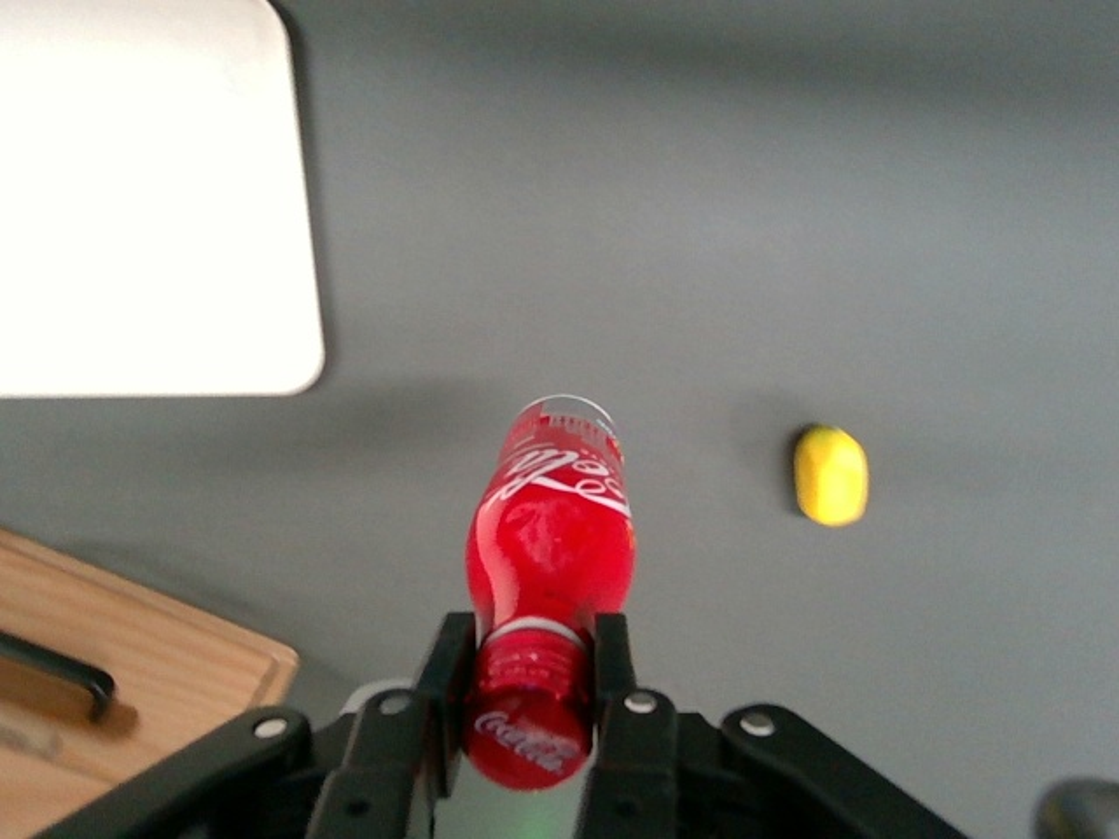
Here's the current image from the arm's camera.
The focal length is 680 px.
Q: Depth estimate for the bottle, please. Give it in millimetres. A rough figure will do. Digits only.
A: 182
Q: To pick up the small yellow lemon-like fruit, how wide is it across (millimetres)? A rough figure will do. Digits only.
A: 59
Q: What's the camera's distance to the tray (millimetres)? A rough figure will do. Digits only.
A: 457
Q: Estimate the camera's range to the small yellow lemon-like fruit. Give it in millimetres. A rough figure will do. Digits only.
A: 515
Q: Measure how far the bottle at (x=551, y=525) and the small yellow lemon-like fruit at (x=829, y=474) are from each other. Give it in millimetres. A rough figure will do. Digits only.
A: 391
